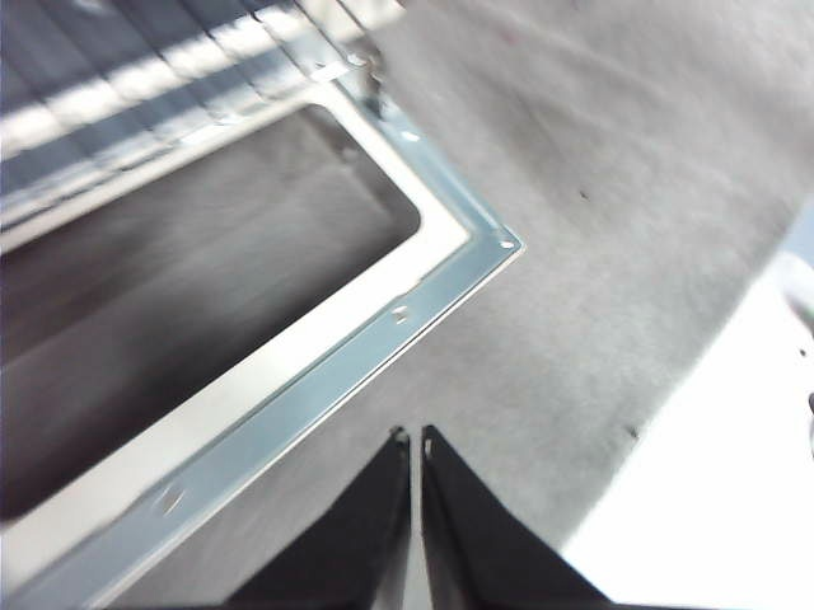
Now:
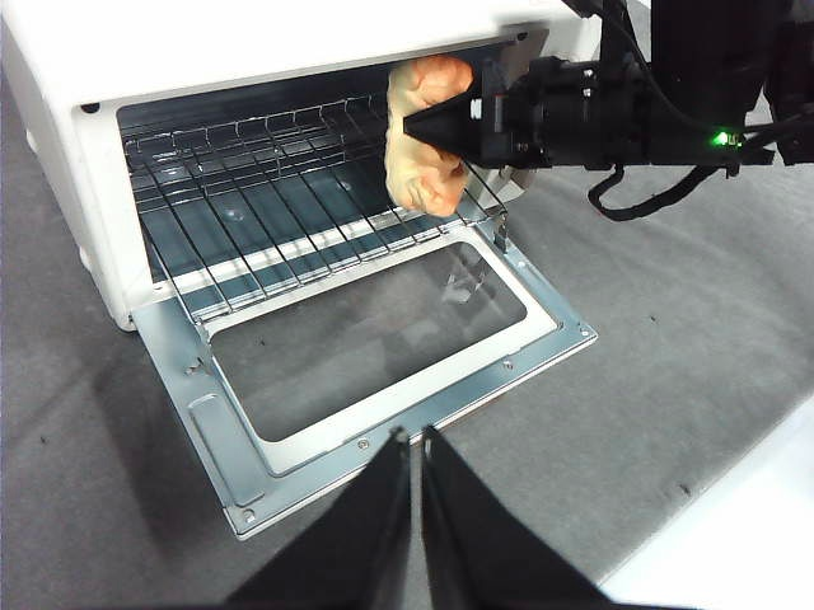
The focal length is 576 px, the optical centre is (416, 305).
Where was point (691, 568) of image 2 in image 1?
[642, 535]
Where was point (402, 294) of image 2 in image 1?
[226, 199]
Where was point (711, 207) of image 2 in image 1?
[646, 25]
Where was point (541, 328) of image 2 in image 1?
[444, 244]
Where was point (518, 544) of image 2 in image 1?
on the gripper
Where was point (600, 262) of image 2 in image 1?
[515, 117]
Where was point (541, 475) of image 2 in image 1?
hidden
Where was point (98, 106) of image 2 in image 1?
out of view
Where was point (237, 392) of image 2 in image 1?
out of view
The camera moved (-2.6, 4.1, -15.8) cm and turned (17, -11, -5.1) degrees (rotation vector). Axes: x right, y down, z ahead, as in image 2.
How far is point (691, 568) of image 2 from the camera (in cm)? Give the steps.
Match in image 1: (642, 535)
Lens distortion: small
Corrected for the turn = (642, 535) rotated by (-17, 11, 5.1) degrees = (811, 846)
Parallax in y = 846 - 568 = 278 px
Pixels from centre = 846 - 305 = 541 px
Depth = (focal length * move down - pixels from centre * move ahead) / parallax = (576 * 4.1 - 541 * (-15.8)) / 278 = (2361.6 - (-8547.8)) / 278 = 10909.4 / 278 = 39.2 cm
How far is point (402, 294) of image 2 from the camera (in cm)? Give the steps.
Match in image 1: (226, 199)
Lens distortion: small
Corrected for the turn = (226, 199) rotated by (-17, 11, 5.1) degrees = (347, 362)
Parallax in y = 362 - 294 = 68 px
Pixels from centre = 362 - 305 = 57 px
Depth = (focal length * move down - pixels from centre * move ahead) / parallax = (576 * 4.1 - 57 * (-15.8)) / 68 = (2361.6 - (-900.6)) / 68 = 3262.2 / 68 = 48.0 cm
